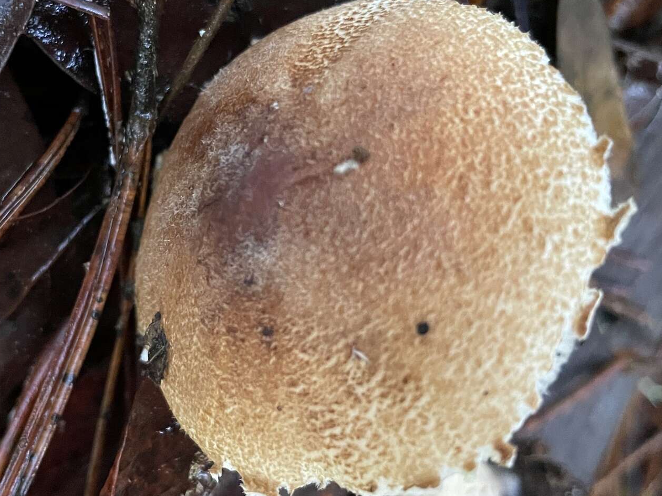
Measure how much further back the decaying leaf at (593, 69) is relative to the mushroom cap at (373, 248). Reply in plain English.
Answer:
The decaying leaf at (593, 69) is farther from the camera than the mushroom cap at (373, 248) by 36 millimetres.
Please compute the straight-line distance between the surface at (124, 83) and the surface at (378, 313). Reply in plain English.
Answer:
The estimated distance from the surface at (378, 313) to the surface at (124, 83) is 45 millimetres.
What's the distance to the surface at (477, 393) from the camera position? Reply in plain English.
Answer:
Judging by eye, the surface at (477, 393) is 76 millimetres from the camera.
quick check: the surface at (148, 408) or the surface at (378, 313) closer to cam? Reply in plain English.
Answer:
Checking the surface at (148, 408) against the surface at (378, 313), the one with less depth is the surface at (378, 313).
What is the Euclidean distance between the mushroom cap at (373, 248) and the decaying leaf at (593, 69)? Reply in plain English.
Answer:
Taking depth into account, the mushroom cap at (373, 248) and the decaying leaf at (593, 69) are 54 millimetres apart.
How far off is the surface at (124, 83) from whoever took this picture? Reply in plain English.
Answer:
The camera is separated from the surface at (124, 83) by 105 millimetres.
